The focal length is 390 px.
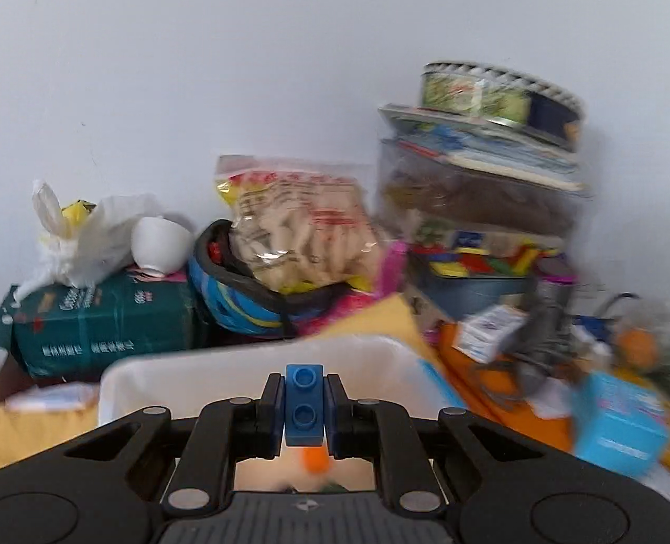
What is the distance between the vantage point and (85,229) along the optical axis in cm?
41.9

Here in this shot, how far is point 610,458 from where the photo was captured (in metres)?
0.274

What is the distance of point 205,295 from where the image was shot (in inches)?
20.17

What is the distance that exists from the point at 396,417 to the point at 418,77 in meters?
0.700

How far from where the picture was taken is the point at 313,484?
1.129 ft

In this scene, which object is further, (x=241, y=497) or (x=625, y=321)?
(x=625, y=321)

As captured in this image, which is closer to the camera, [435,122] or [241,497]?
[241,497]

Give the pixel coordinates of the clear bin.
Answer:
[209, 379]

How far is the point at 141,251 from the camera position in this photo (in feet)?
1.631

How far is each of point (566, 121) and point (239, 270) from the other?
485 millimetres

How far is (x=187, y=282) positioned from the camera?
52.4 cm

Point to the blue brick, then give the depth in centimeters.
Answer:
[304,405], 12.0 centimeters

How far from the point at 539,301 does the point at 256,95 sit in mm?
512

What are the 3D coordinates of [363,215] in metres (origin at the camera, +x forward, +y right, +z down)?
(0.571, 0.042, -0.083)

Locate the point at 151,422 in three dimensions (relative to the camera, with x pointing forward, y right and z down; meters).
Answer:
(0.081, -0.043, 0.036)

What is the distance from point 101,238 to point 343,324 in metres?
0.342

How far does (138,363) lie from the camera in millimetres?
269

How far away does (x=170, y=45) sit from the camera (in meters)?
0.477

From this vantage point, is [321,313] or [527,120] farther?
[321,313]
